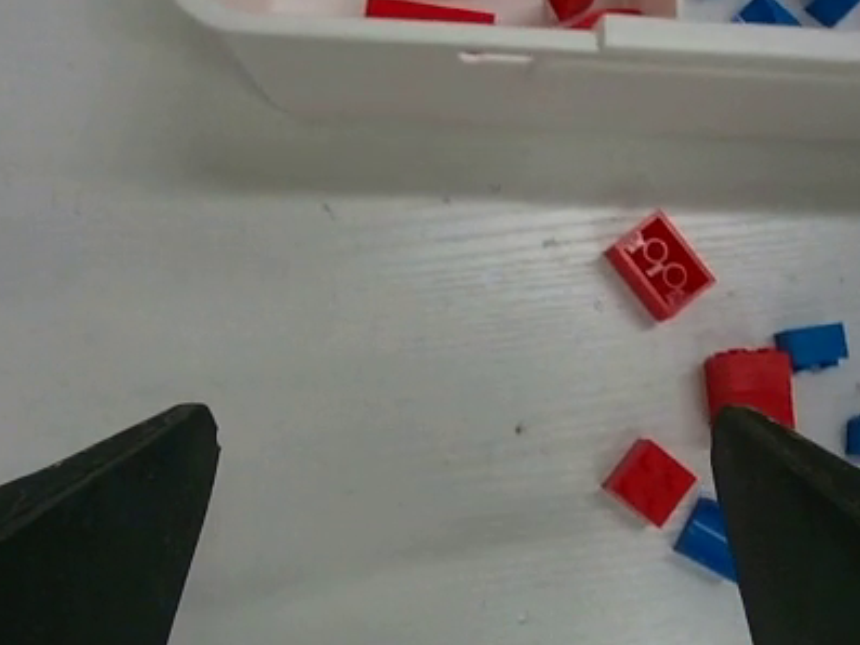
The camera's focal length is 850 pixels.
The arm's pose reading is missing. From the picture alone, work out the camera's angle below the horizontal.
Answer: 82 deg
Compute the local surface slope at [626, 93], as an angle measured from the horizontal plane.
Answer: 84 deg
